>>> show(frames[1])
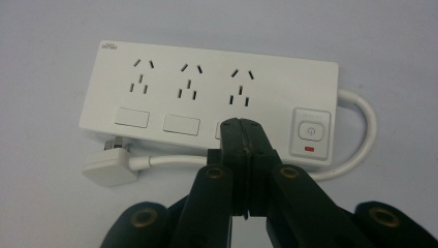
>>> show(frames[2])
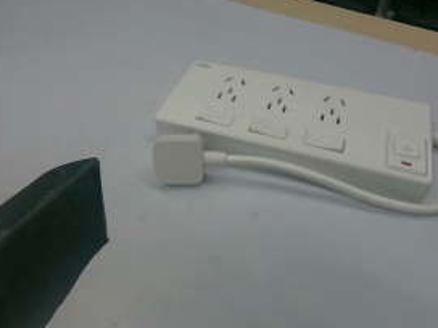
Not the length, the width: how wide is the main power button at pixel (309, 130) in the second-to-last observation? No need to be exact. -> 0.02 metres.
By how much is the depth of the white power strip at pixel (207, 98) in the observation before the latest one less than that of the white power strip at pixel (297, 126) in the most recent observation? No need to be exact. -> 0.09 metres.
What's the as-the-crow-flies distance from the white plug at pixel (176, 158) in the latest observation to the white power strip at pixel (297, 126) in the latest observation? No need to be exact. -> 0.10 metres.
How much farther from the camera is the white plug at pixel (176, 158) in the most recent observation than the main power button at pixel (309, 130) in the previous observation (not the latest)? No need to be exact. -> 0.08 metres.
